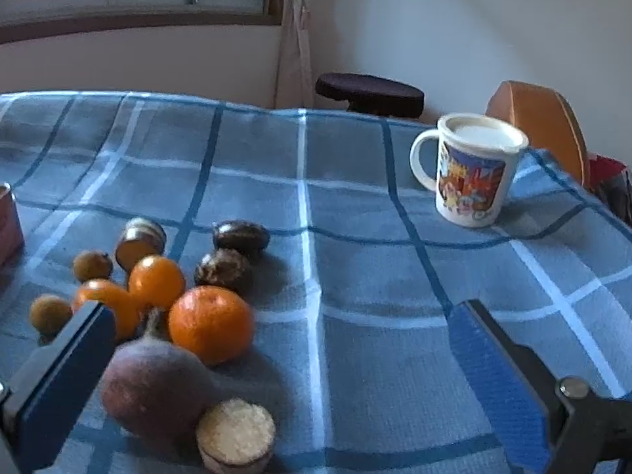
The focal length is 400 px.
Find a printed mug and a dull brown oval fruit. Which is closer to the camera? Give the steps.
Printed mug: at (480, 149), depth: about 34.1 cm
Dull brown oval fruit: at (225, 267), depth: about 26.0 cm
Depths: 26.0 < 34.1
Closer to the camera: dull brown oval fruit
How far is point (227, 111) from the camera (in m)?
0.488
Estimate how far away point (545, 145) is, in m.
1.056
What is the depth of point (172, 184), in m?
0.399
